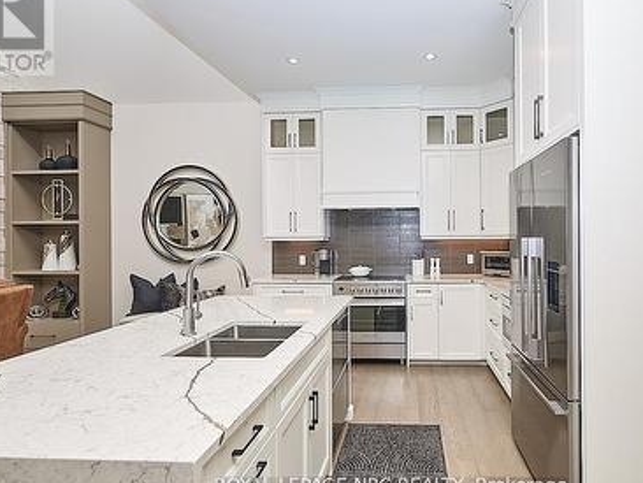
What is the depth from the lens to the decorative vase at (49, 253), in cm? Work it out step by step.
Opposite edges: (49, 239), (49, 271)
Real size across the view ≈ 34.6 cm
Apparent size = 271 − 239 = 32 px
Focal length ≈ 470 px
Depth = focal length × real size ÷ apparent size = 470 × 34.6 ÷ 32 = 508.2 cm
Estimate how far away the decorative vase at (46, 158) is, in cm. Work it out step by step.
Opposite edges: (48, 144), (48, 170)
Real size across the view ≈ 28.4 cm
Apparent size = 170 − 144 = 26 px
Depth = focal length × real size ÷ apparent size = 470 × 28.4 ÷ 26 = 513.4 cm
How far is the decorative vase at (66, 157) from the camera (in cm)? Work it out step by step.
Opposite edges: (66, 140), (66, 170)
Real size across the view ≈ 32.2 cm
Apparent size = 170 − 140 = 30 px
Depth = focal length × real size ÷ apparent size = 470 × 32.2 ÷ 30 = 504.5 cm
